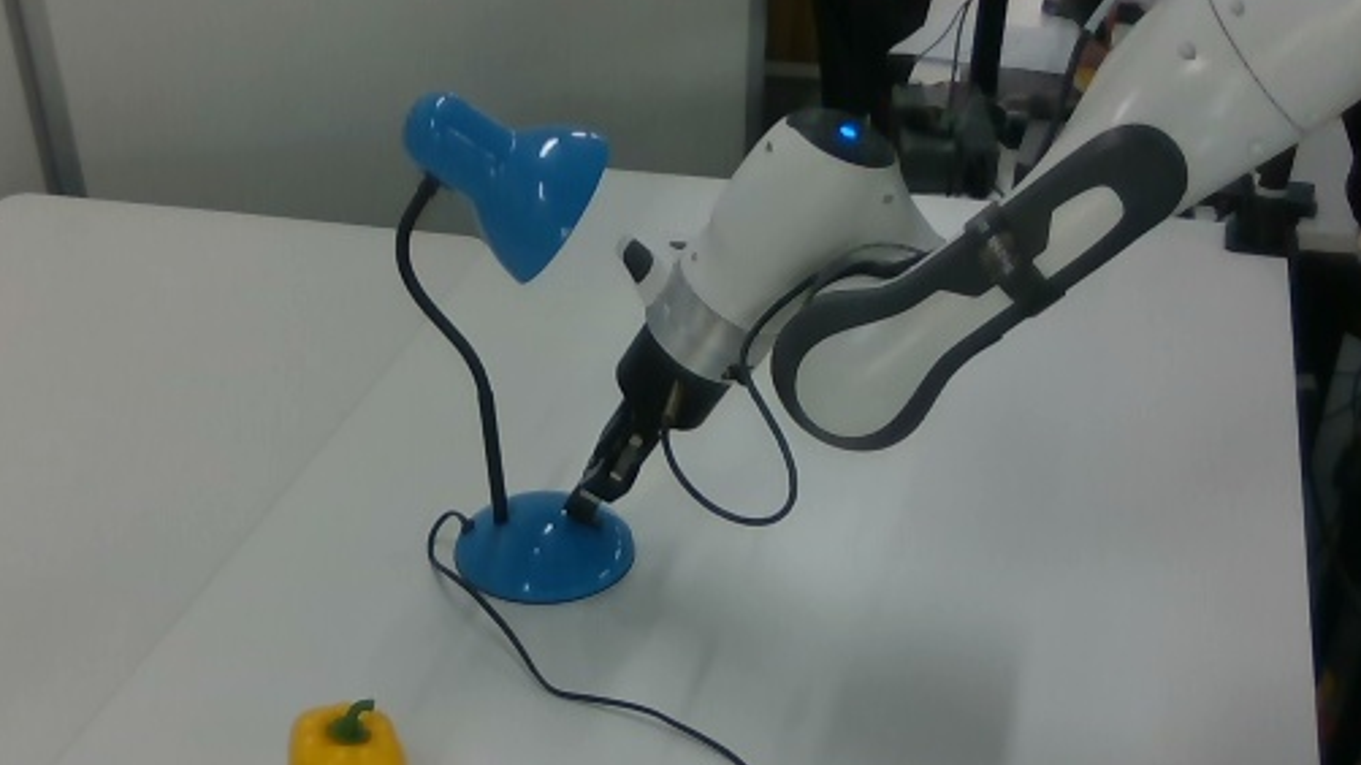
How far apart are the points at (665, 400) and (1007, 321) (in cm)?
26.3
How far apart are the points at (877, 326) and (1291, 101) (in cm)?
24.3
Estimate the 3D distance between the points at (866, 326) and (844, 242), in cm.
10.1
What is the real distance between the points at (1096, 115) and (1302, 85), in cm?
10.3
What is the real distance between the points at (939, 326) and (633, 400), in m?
0.255
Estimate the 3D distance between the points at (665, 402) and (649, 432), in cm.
2.8
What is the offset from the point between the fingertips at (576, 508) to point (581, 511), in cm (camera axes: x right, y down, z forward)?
0.4, 0.3, -1.6
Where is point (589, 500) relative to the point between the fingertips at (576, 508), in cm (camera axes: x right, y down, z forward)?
1.0, -0.4, -2.6
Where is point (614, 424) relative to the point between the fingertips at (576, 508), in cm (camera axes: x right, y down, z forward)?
2.5, -5.5, -8.1
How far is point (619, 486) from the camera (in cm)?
115.7
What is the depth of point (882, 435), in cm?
99.3
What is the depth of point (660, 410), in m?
1.137
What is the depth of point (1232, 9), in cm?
87.0
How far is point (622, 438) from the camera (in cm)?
115.6
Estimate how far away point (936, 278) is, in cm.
93.9
